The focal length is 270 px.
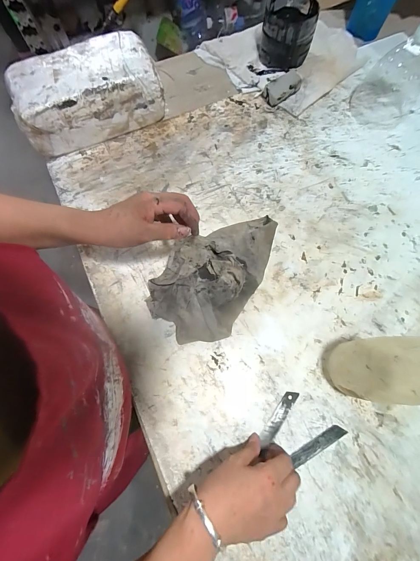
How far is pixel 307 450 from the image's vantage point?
0.363 meters

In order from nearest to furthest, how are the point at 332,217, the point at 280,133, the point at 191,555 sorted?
the point at 191,555, the point at 332,217, the point at 280,133

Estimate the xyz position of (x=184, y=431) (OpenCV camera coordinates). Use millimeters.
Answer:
(-35, 207, 368)

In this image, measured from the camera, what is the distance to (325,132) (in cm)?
53.3

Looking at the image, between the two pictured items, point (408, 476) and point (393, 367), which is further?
point (408, 476)

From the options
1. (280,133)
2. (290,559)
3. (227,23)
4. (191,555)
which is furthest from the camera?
(227,23)

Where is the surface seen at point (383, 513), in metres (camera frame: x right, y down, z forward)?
(0.222, 0.298, 0.343)

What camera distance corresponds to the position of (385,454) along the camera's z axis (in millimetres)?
364

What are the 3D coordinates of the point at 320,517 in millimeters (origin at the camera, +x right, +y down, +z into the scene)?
(140, 301, 341)

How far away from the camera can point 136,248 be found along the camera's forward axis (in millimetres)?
452

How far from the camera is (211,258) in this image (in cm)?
41.0

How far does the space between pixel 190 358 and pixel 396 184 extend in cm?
48.3

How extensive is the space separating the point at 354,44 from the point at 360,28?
0.050 m

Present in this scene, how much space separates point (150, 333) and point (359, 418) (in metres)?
0.323

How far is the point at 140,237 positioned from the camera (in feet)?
1.045

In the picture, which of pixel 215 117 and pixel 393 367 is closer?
pixel 393 367

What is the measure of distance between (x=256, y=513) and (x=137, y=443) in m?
0.244

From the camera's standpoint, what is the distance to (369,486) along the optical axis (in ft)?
1.156

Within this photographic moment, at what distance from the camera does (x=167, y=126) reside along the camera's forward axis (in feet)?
1.770

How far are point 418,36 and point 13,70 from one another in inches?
25.42

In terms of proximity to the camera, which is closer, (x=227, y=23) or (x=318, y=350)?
(x=318, y=350)

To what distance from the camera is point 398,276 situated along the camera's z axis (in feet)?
1.441

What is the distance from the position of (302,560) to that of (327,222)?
1.563 feet
